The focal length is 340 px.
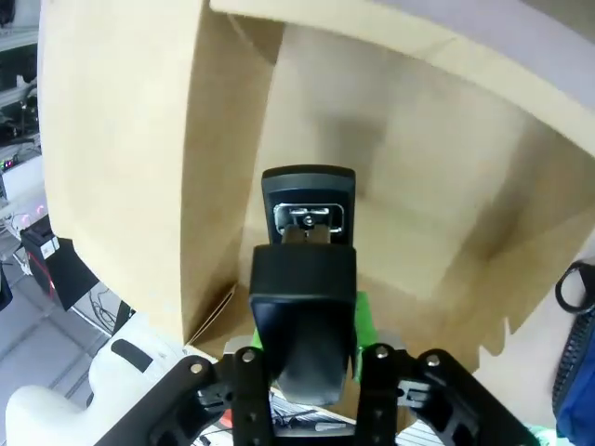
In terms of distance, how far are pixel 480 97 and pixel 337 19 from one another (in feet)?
0.38

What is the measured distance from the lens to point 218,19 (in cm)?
12.5

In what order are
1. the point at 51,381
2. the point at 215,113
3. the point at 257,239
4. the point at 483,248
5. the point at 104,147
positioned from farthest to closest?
the point at 51,381, the point at 257,239, the point at 483,248, the point at 104,147, the point at 215,113

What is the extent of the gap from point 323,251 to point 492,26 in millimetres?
164

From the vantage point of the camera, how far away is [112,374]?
1.083 ft

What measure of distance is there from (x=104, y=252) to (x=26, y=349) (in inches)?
131.39

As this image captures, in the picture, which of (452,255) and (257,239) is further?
(257,239)

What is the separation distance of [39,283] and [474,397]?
7.086 ft

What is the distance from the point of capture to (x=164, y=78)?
0.452 ft

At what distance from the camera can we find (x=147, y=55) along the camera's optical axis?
0.450 feet

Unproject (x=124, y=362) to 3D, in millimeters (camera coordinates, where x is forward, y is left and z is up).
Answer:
(348, 213, -165)

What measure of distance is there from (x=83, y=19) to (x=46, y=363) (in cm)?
336.4

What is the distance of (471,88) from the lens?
0.16m

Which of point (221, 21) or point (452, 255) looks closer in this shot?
point (221, 21)

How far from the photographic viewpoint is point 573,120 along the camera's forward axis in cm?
8.3

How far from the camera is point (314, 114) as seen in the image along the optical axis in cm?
20.4

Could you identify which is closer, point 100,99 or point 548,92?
point 548,92

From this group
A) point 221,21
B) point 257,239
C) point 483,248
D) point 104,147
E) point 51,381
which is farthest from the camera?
point 51,381

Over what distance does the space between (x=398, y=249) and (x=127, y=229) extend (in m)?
0.19

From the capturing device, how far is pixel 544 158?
0.16 meters

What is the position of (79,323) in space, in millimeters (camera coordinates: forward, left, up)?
(2717, 2161, -943)

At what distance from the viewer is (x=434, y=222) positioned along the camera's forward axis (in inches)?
8.48

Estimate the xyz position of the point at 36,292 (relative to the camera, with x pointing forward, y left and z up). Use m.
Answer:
(2.671, 2.712, -0.661)
